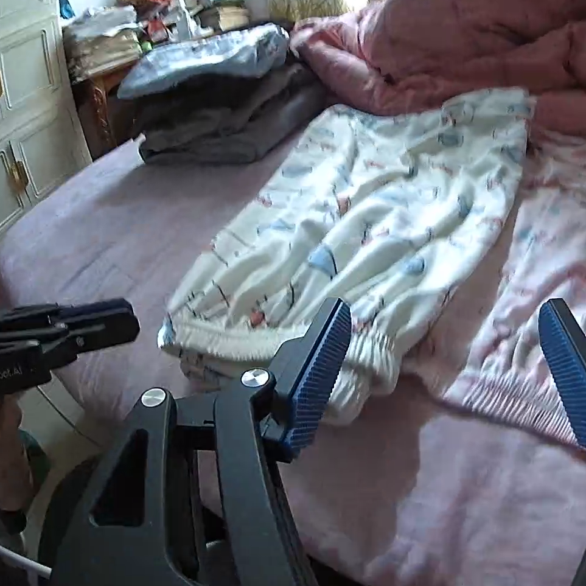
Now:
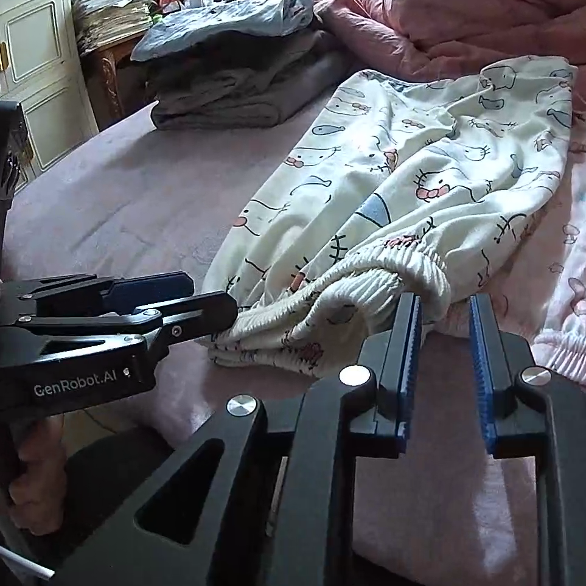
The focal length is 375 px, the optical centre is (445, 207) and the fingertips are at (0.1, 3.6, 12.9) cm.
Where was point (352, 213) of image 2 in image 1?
[302, 261]
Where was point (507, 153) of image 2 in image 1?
[455, 195]
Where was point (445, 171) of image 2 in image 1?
[388, 220]
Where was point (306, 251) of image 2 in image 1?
[266, 290]
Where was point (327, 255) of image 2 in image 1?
[284, 301]
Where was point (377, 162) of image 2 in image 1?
[330, 210]
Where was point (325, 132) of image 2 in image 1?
[293, 173]
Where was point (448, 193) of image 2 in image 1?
[387, 244]
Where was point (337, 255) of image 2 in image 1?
[291, 302]
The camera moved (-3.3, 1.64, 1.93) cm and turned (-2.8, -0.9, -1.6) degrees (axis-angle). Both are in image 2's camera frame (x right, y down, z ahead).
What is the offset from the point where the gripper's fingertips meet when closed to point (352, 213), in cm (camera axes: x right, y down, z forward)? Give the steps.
Match in image 1: (302, 261)
Lens distortion: too large to triangulate
Depth ≈ 19.5 cm
Right of the camera ≈ -5.0 cm
Down from the camera ≈ 0.3 cm
From the fingertips = (right, down, depth) − fingertips = (-5.0, 0.3, 19.5) − (0.1, 3.6, 12.9) = (-5.1, -3.3, 6.6) cm
If I closed now, would that point be between the fingertips? no
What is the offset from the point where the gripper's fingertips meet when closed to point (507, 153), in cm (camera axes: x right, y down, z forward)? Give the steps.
Match in image 1: (455, 195)
Lens distortion: small
With the camera's turn undone = (455, 195) rotated by (2.8, 0.9, 1.6) degrees = (462, 177)
Shift in x = 462 − 507 = -45 px
Pixels from centre = 462 − 445 = 17 px
Depth = (focal length × move right − pixels from centre × move ahead) / shift = (375 × (-3.3) − 17 × 1.93) / (-45) = (-1237.5 − 32.81) / (-45) = -1270.31 / (-45) = 28.2 cm
Right of the camera = (x − centre x) × depth / focal length = (507 − 445) × 28.2 / 375 = 4.7 cm
Down from the camera = (y − centre y) × depth / focal length = (153 − 207) × 28.2 / 375 = -4.1 cm
From the fingertips = (right, down, depth) − fingertips = (4.7, -4.1, 28.2) − (0.1, 3.6, 12.9) = (4.6, -7.7, 15.3) cm
If I closed now, would that point be between the fingertips? no
